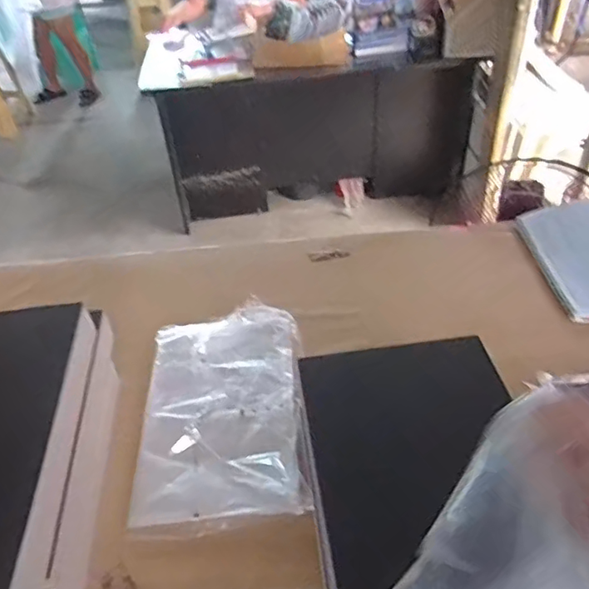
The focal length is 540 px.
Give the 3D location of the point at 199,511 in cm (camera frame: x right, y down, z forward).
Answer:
(-12.1, 27.5, 69.7)

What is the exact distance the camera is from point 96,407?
774 mm

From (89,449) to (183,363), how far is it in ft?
0.63

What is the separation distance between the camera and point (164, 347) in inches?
35.74

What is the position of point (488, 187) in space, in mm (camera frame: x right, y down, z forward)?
(942, -519, 2590)

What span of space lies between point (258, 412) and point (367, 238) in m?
0.48

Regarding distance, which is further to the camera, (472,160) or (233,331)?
(472,160)

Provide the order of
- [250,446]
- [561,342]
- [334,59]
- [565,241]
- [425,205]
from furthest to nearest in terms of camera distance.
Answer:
[425,205]
[334,59]
[565,241]
[561,342]
[250,446]

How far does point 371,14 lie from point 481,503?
7.932 feet

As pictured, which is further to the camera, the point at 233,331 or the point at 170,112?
the point at 170,112

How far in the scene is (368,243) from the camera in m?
1.12

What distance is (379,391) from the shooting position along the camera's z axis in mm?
817

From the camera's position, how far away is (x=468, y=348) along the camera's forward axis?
0.77 meters

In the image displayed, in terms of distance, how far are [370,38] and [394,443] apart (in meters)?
2.11

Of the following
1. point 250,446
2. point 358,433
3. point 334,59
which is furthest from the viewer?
point 334,59

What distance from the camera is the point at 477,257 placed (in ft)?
3.47

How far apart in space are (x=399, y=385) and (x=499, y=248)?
16.22 inches

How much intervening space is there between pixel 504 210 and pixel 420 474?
0.88m

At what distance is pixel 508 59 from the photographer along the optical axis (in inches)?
90.90

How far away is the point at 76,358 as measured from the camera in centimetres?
73.7

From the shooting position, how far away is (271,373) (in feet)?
2.81

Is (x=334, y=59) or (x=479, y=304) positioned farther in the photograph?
(x=334, y=59)

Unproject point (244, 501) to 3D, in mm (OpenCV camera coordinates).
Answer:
(-65, 265, 704)
